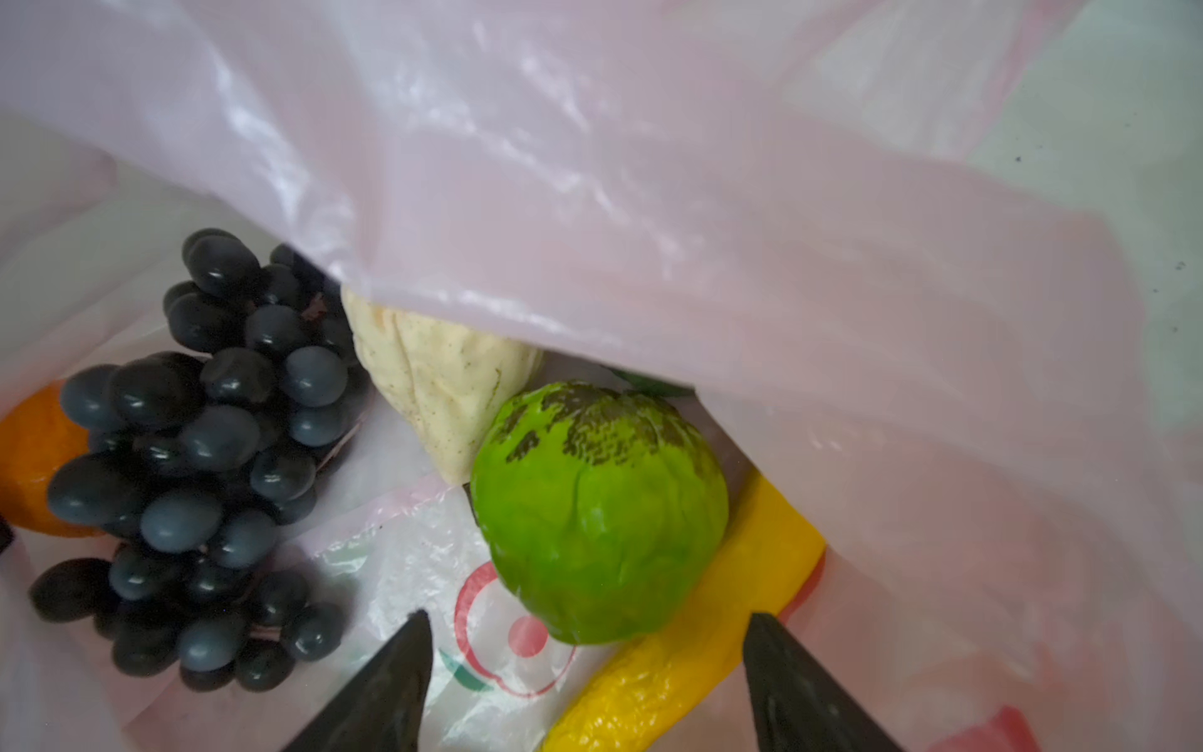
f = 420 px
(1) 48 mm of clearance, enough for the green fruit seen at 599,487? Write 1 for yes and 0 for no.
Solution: 0
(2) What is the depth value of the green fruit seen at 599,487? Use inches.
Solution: 3.7 in
